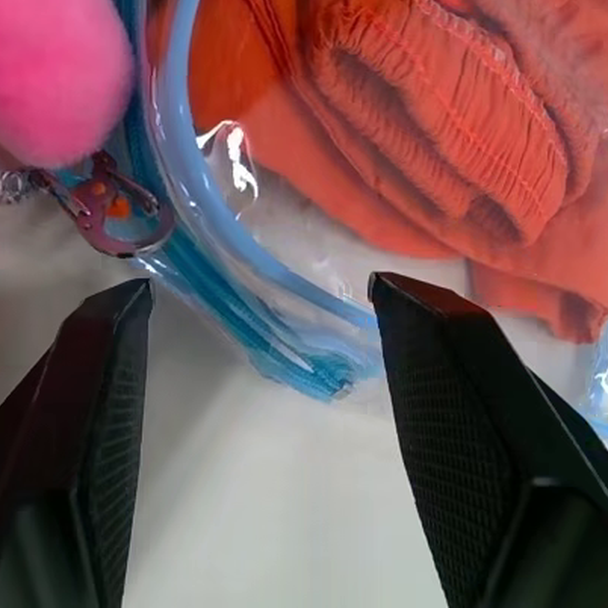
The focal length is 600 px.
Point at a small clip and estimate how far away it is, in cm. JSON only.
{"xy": [89, 200], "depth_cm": 10.4}
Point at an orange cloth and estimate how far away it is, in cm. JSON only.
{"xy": [493, 115], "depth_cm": 13.5}
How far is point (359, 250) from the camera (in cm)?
15.5
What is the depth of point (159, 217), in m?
0.107
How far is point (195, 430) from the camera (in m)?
0.141
